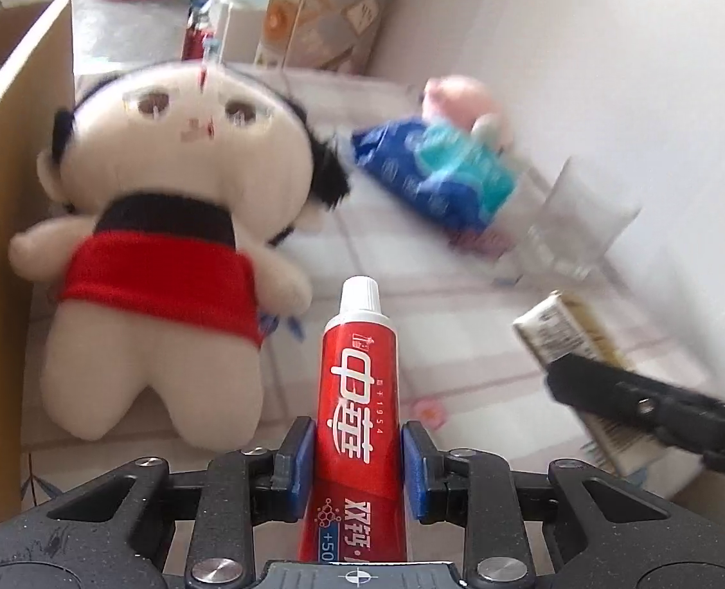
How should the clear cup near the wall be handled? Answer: Grip it gently and keep it steady, since it could crack or tip over.
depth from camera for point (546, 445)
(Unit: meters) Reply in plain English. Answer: About 0.244 meters from the camera.
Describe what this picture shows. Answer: A gripper holds a red and white tube above a pale checked cloth, with a plush doll, a blue packet, a clear cup and a small carton around it.
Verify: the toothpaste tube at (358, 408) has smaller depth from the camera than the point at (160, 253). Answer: Yep.
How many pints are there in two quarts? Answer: There are four pints in two quarts.
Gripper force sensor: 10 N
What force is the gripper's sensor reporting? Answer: The gripper's force sensor reports 10 N.
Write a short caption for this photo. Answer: A robotic gripper grasps a red tube beside a plush doll in a red outfit.
